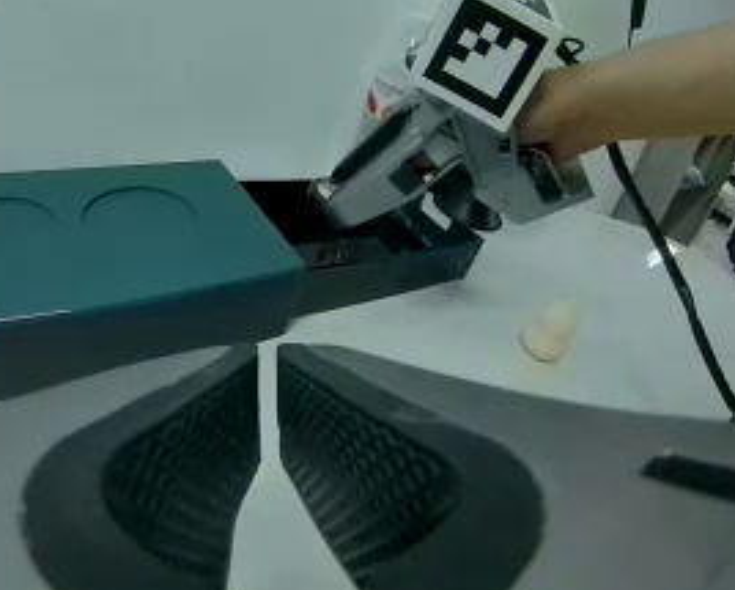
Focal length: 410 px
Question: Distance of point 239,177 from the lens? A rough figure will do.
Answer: 45cm.

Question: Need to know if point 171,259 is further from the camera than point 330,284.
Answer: No.

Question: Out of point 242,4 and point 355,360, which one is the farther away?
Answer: Point 242,4.

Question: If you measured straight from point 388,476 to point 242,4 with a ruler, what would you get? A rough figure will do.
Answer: 40cm.

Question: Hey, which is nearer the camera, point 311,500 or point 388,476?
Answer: Point 388,476.

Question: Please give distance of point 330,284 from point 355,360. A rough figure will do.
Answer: 22cm.

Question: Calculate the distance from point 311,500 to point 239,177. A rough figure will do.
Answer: 41cm.

